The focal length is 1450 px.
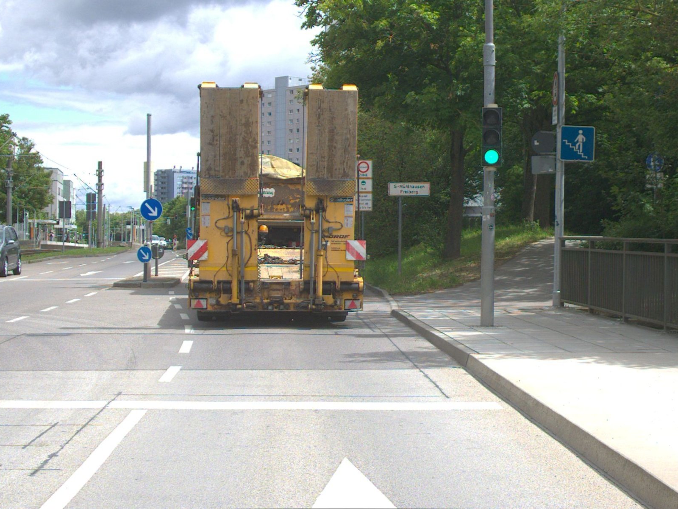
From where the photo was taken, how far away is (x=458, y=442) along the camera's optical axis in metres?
10.5

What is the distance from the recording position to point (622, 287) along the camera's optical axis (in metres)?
21.1

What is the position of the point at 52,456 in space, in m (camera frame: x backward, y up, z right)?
(-9.75, -1.35, -1.92)

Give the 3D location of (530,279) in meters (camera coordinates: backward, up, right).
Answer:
(-32.73, -0.56, 4.31)

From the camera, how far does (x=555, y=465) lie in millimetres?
9494

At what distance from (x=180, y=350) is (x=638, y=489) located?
10038 mm

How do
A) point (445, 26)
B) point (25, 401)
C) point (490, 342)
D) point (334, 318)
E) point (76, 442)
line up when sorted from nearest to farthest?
point (76, 442) → point (25, 401) → point (490, 342) → point (334, 318) → point (445, 26)

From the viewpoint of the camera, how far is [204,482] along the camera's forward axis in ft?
28.9

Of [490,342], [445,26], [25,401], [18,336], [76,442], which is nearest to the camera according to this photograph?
[76,442]

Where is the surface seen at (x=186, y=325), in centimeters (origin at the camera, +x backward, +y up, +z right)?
(-2171, -106, -228)

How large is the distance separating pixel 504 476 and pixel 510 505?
97 cm

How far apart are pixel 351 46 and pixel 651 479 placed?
88.2 ft

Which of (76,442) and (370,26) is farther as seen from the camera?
(370,26)

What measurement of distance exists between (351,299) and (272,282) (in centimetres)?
115

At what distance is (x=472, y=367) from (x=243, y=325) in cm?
678

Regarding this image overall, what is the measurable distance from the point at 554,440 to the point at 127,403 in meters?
4.02

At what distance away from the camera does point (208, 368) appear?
617 inches

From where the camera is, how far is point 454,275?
34520 mm

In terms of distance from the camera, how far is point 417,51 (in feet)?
113

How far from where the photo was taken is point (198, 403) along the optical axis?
41.7 ft

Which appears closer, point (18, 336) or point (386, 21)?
point (18, 336)

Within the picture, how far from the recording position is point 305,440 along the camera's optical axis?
10.6 metres
